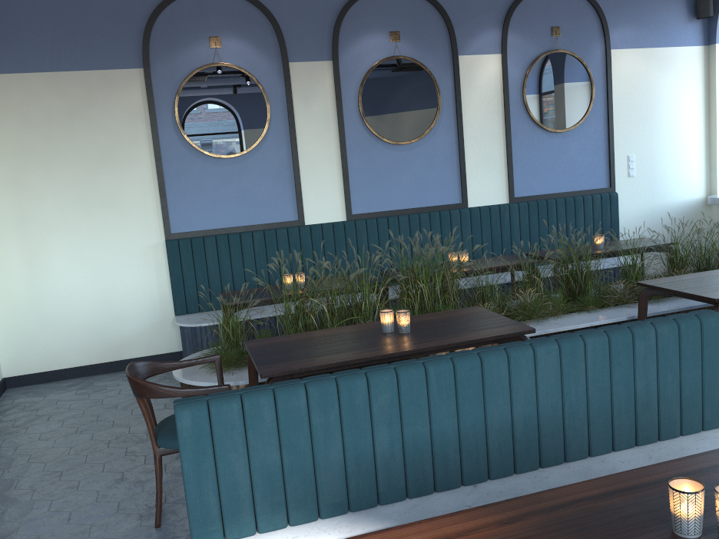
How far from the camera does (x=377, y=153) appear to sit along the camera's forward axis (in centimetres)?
671

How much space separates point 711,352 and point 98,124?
5177 mm

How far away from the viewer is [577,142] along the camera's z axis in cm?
729

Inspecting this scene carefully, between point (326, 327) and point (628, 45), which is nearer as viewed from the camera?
point (326, 327)

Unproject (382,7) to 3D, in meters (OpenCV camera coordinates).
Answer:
(0.22, -2.53, 6.54)

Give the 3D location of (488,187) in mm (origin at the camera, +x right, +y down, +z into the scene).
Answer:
(1342, -853, 7073)

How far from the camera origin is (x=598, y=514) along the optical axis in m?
1.71

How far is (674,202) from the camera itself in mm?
7725

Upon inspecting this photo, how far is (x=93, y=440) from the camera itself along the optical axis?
4628 millimetres

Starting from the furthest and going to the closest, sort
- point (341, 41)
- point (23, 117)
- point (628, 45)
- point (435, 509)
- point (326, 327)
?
point (628, 45), point (341, 41), point (23, 117), point (326, 327), point (435, 509)

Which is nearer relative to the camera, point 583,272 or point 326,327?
point 326,327

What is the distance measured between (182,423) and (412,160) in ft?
16.3

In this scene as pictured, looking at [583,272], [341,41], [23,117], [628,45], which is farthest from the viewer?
[628,45]

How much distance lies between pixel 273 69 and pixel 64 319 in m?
2.95

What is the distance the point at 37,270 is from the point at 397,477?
184 inches

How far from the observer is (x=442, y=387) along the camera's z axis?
2.48m

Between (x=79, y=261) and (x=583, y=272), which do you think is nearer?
(x=583, y=272)

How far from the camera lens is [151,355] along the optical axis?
6340mm

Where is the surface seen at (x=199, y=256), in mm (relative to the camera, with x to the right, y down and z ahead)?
(-1470, -117, 6286)

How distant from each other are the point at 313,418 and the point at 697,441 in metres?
1.60

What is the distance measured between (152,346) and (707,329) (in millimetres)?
4919

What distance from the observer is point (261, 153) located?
6.40 meters

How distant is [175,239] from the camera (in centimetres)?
623
